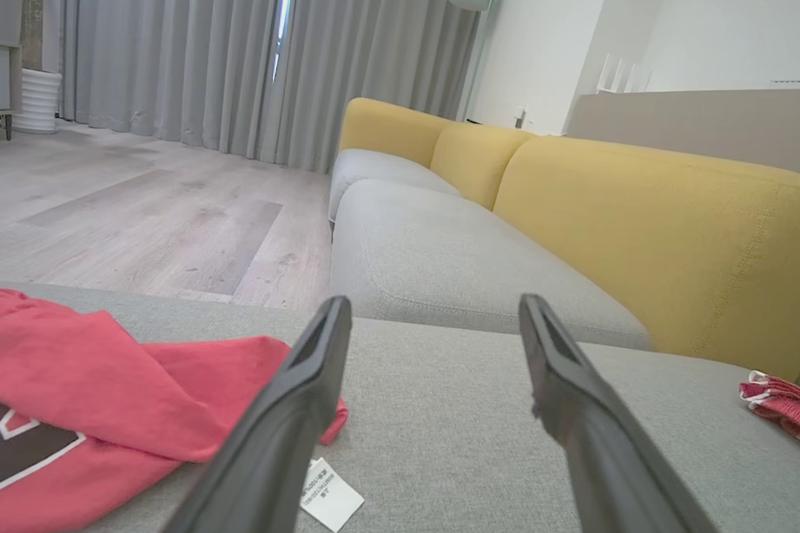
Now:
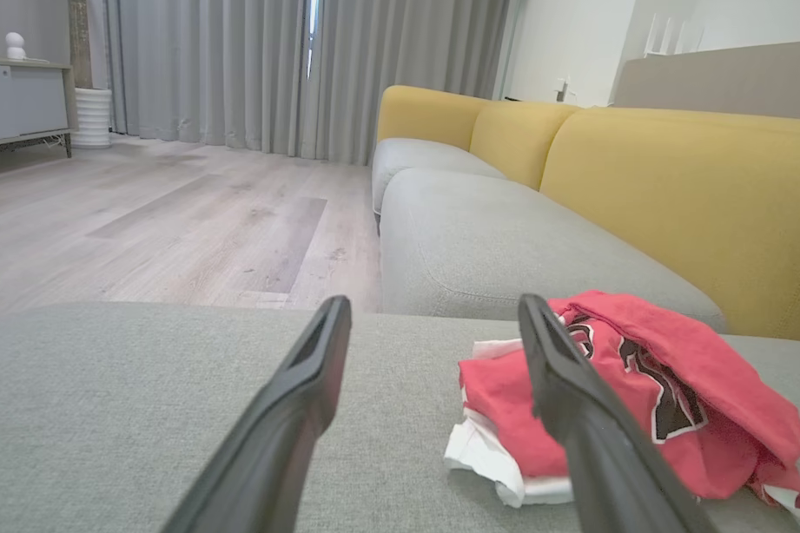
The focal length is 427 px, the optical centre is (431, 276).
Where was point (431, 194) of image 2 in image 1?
[384, 204]
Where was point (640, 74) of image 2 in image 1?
[592, 108]
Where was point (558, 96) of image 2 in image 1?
[517, 123]
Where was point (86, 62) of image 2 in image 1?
[37, 43]
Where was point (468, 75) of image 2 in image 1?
[434, 94]
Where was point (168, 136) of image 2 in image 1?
[119, 127]
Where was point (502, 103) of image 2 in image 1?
[463, 125]
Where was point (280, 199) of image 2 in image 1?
[233, 200]
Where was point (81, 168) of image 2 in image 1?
[20, 152]
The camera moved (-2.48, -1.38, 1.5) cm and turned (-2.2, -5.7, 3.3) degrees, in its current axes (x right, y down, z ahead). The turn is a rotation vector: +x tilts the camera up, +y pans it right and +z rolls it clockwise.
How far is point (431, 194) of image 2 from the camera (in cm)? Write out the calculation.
Match in image 1: (384, 204)
Lens distortion: small
Without the rotation = (384, 204) rotated by (2.2, 5.7, -3.3) degrees = (422, 189)
Shift in x = 422 - 431 = -9 px, too small to triangulate
Depth by eye: about 115.7 cm
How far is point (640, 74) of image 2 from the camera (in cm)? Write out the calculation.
Match in image 1: (592, 108)
Lens distortion: small
Without the rotation = (592, 108) rotated by (2.2, 5.7, -3.3) degrees = (635, 70)
Shift in x = 635 - 640 = -5 px, too small to triangulate
Depth by eye: about 165.3 cm
